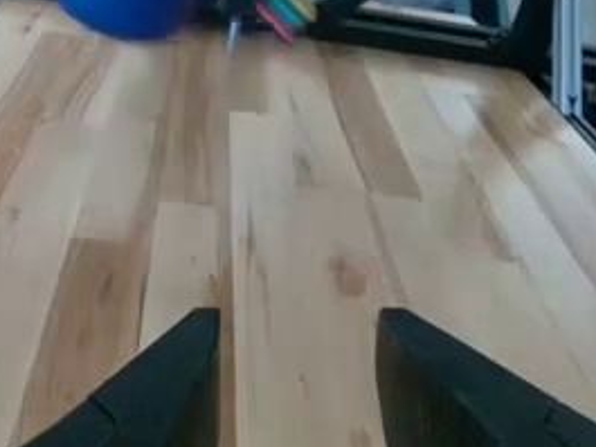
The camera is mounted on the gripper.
Input: checking depth order, the spot at pixel (511, 275) or the spot at pixel (48, 324) nearer the camera?
Output: The spot at pixel (48, 324).
Input: Given 15 centimeters, is the spot at pixel (109, 412) nearer the camera than that? True or false?
Output: True.
Input: How far back from the lens is the spot at pixel (275, 425) (cm)?
Output: 31.0 centimeters.
Input: How far is the spot at pixel (585, 423) from where the picture was taken (cm)?
Output: 7.4 centimeters.
Input: what is distance of the spot at pixel (246, 28) to the camera
[cm]
Output: 74.6 centimeters.
Input: the depth at the spot at pixel (473, 371) (cm)?
Output: 8.6 centimeters.
Input: How far do you reckon the spot at pixel (48, 324) is from the spot at pixel (585, 423) (cm)?
Output: 29.5 centimeters.
